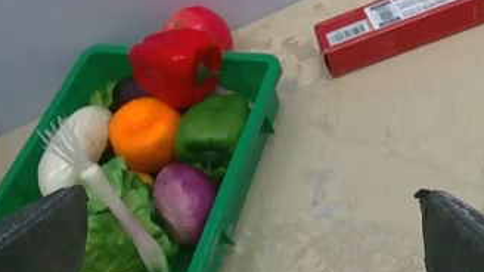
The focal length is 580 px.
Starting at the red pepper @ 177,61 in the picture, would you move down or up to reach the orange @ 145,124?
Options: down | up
down
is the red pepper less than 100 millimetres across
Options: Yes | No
Yes
